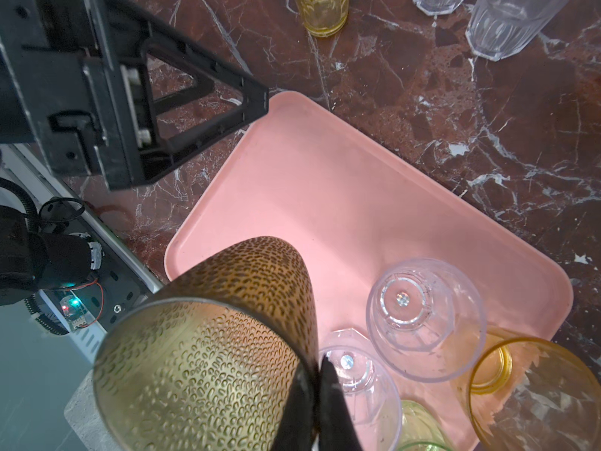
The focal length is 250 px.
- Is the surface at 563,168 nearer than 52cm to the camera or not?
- Yes.
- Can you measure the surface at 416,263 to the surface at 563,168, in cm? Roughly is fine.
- 18cm.
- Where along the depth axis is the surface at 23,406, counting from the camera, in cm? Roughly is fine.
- 36cm.
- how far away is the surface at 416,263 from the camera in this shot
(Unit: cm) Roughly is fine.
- 27cm.
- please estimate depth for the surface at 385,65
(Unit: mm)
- 310mm.
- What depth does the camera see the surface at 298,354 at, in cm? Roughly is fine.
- 8cm.
